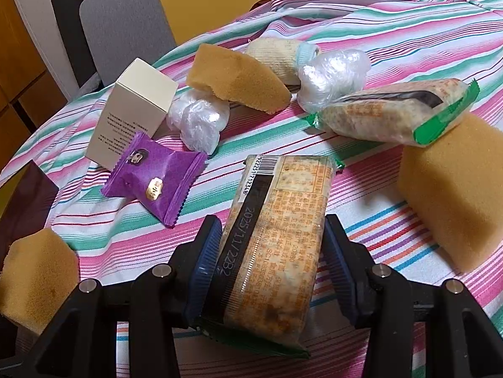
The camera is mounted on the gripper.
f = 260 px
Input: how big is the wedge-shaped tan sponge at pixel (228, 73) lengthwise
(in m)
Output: 0.080 metres
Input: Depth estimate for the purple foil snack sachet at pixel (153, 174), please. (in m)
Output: 0.147 metres
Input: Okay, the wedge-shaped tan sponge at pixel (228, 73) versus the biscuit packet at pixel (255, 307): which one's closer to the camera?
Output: the biscuit packet
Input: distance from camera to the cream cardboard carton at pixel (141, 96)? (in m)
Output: 0.173 metres
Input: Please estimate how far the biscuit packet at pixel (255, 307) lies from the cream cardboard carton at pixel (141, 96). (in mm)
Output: 161 millimetres
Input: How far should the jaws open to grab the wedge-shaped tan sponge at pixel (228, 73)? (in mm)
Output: 31 millimetres
